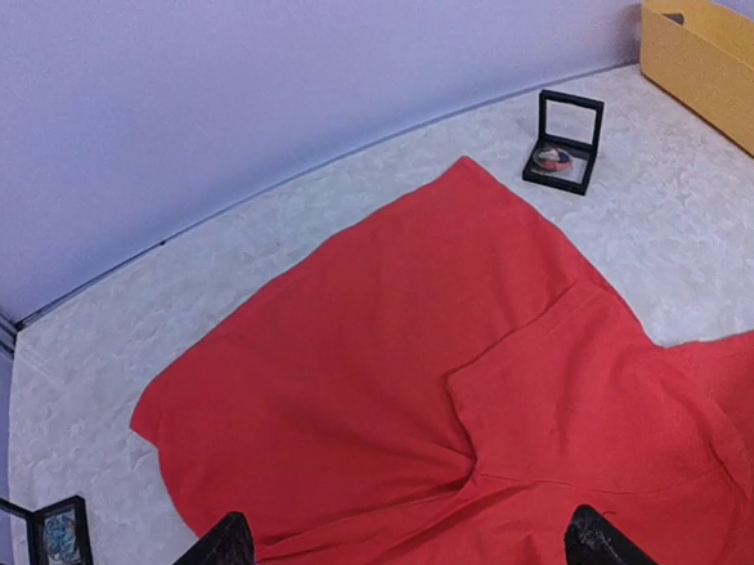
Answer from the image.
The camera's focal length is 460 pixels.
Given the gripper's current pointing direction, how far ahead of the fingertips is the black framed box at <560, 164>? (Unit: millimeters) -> About 401 mm
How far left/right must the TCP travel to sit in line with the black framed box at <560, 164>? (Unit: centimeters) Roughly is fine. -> 17 cm to the right
